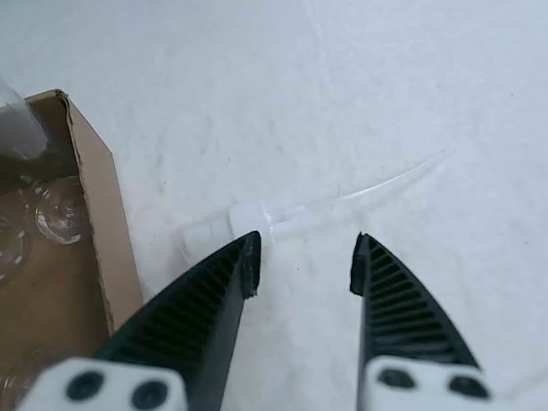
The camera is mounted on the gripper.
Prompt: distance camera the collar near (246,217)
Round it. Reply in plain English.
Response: Maybe 20cm.

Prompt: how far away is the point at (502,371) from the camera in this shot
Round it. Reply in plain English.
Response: The depth is 17cm.

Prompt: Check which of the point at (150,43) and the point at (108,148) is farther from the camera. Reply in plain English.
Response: The farther one is the point at (150,43).

